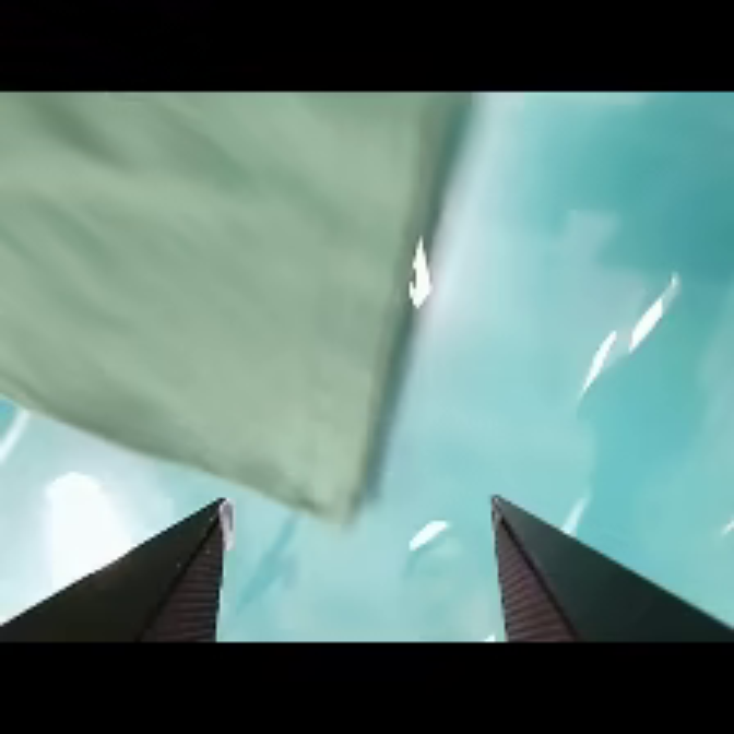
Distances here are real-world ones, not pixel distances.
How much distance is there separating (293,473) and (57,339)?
0.107 m

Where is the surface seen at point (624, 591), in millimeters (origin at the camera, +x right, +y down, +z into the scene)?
(50, 30, 122)

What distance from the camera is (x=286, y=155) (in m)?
0.222

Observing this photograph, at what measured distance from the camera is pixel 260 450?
0.289 meters

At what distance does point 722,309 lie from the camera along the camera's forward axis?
198 mm

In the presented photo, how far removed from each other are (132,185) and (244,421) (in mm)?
93

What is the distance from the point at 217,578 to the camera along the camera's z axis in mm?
158

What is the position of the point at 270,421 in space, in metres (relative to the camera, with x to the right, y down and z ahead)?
(-0.018, 0.005, 0.279)

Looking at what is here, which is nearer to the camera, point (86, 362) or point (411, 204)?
point (411, 204)

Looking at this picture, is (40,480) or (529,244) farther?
(40,480)

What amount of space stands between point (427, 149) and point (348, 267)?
0.044 m

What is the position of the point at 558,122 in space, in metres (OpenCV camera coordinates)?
(0.060, -0.072, 0.189)

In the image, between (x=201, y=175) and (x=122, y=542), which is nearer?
(x=201, y=175)

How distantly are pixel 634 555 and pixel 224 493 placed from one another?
15.6 centimetres

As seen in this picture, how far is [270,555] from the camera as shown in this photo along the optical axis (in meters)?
0.319

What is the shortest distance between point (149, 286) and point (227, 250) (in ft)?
0.122

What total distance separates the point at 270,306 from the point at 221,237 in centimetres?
2.7

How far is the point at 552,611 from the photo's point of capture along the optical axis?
139 millimetres

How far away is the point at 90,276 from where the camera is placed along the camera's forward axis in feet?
0.895

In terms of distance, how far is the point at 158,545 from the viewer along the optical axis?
0.138m

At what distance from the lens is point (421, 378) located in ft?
0.801
